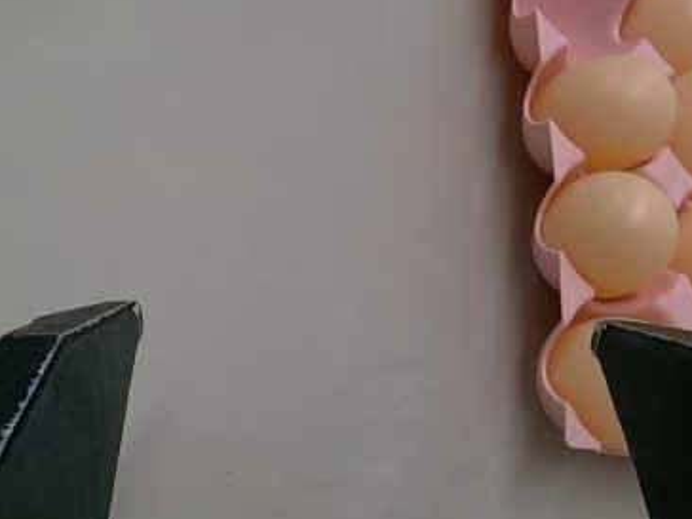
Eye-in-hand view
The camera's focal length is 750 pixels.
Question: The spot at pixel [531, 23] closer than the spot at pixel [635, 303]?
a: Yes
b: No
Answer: b

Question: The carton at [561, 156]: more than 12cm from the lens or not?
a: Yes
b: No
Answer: a

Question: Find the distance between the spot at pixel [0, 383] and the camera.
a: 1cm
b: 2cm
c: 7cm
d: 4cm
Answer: c

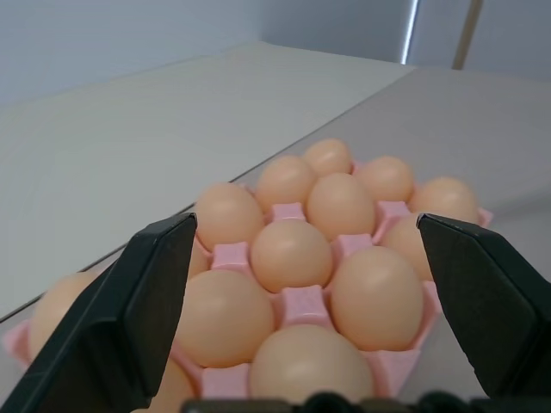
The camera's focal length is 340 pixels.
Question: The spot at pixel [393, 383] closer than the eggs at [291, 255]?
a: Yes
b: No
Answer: a

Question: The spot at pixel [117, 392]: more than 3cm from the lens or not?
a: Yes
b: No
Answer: a

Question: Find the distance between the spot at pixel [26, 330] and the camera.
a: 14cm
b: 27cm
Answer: a

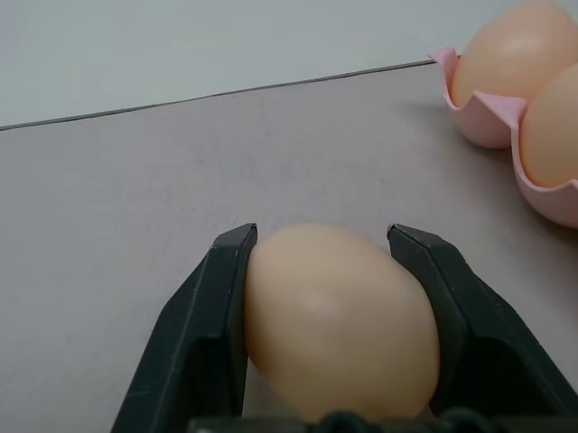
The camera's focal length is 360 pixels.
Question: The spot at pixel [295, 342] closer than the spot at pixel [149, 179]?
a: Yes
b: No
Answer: a

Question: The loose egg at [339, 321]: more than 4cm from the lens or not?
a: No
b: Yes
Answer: b

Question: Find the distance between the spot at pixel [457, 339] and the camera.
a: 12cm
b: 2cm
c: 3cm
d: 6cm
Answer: d

